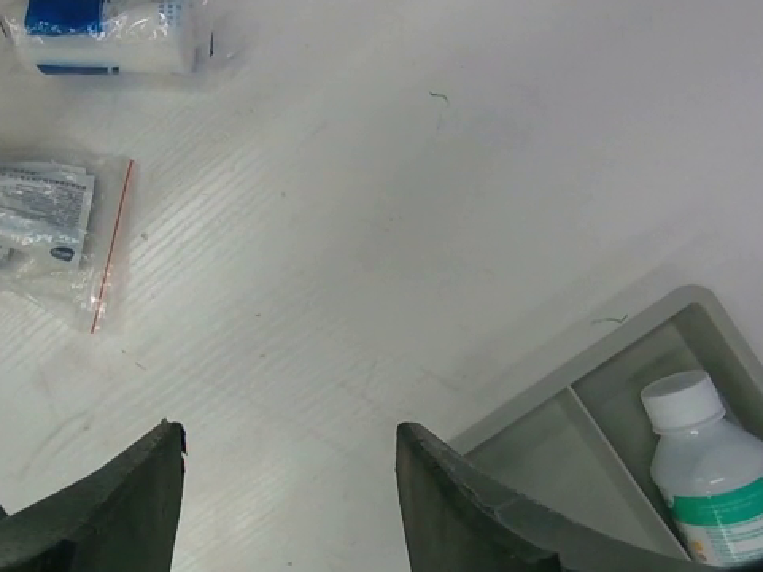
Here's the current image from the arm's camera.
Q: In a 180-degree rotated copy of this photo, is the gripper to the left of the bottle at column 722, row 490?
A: No.
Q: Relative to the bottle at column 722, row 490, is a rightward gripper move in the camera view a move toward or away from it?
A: Toward.
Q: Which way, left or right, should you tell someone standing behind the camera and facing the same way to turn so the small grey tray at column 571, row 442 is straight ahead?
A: Right.
